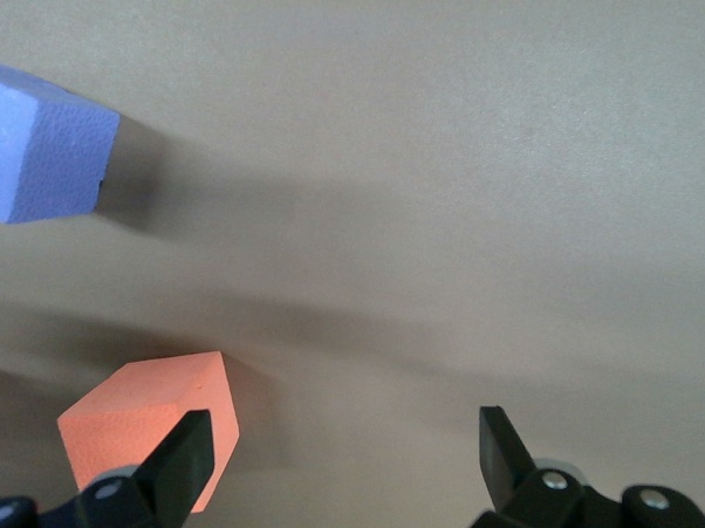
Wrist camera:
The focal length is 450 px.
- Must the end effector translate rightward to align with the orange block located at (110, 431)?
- No.
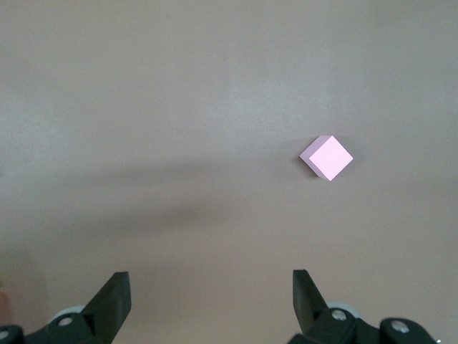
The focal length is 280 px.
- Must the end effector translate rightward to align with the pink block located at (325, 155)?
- Yes.
